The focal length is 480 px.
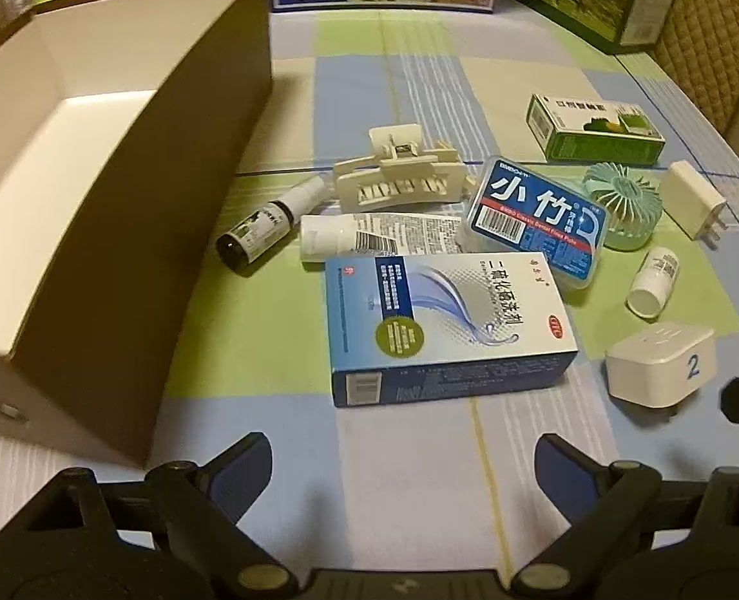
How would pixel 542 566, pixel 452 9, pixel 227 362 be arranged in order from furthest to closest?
1. pixel 452 9
2. pixel 227 362
3. pixel 542 566

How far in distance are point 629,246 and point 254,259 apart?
253 mm

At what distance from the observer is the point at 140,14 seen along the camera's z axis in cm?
32.9

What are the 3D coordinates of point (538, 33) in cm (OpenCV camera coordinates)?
(20.5, -33.9, 50.8)

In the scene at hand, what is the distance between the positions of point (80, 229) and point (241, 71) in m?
0.202

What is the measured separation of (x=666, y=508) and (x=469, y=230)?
20.3cm

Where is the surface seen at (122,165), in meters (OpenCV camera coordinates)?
(-0.101, -0.055, 0.172)

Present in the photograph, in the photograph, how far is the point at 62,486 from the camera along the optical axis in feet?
0.254

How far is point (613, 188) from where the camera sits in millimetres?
296

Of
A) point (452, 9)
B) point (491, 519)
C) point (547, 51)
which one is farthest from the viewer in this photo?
point (452, 9)

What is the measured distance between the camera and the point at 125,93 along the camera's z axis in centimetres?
39.8

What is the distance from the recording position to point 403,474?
0.217m

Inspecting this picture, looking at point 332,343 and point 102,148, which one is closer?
point 332,343

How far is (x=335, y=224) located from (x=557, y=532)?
20.4 centimetres

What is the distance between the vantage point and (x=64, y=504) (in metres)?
0.076

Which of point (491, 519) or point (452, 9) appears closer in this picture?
point (491, 519)

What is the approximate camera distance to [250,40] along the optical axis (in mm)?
304

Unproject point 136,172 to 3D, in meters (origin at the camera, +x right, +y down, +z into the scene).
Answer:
(-0.101, -0.055, 0.185)

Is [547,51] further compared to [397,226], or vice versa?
[547,51]

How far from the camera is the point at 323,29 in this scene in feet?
1.549

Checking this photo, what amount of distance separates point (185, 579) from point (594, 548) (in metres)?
0.061

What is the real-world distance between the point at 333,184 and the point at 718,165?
39.5 centimetres

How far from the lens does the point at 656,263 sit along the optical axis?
268 millimetres
